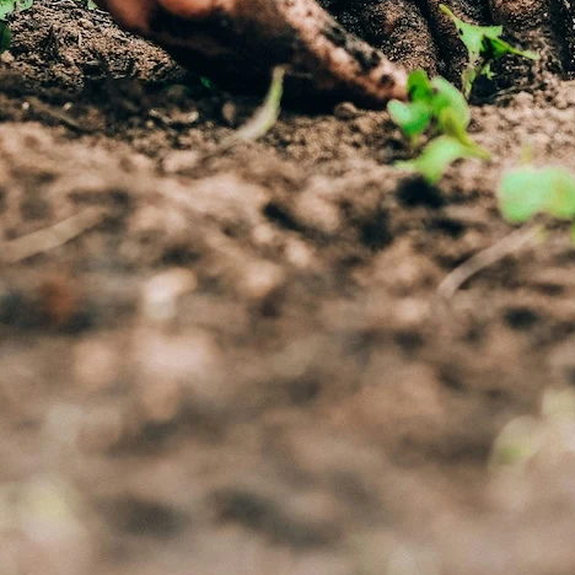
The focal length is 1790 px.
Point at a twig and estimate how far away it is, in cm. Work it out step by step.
Pixel: (487, 259)
Edges: (436, 293), (541, 226)
Size in pixels = √((541 - 436)² + (293 - 226)²) = 125 px
Real size ≈ 2.9 cm
Depth = focal length × real size / size in pixels = 1790 × 2.9 / 125 = 41.5 cm
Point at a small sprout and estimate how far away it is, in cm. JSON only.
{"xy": [557, 207], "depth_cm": 41.4}
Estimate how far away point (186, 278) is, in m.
0.403
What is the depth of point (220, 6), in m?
0.481
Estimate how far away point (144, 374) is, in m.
0.377
